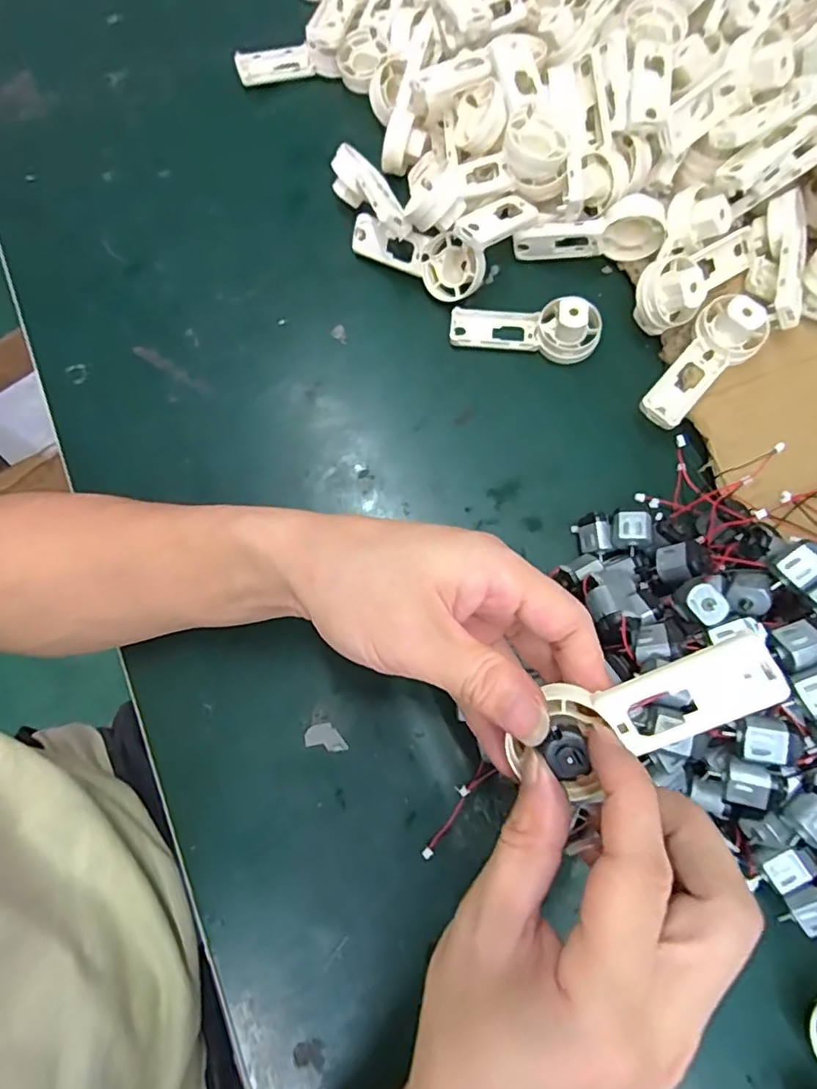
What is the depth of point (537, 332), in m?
0.355
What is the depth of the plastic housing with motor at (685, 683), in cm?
20.1
